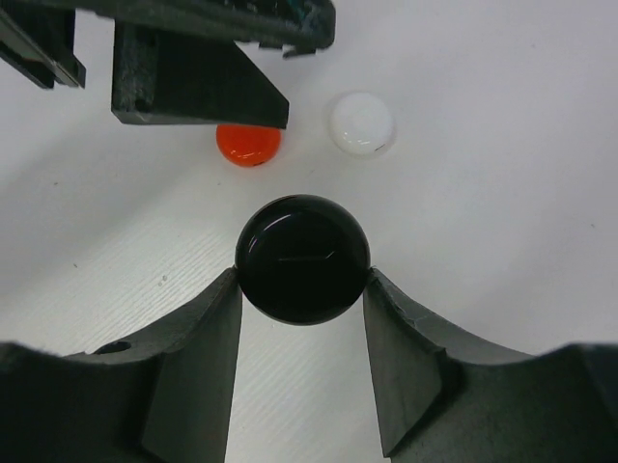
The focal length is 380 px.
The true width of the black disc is 4.5 centimeters.
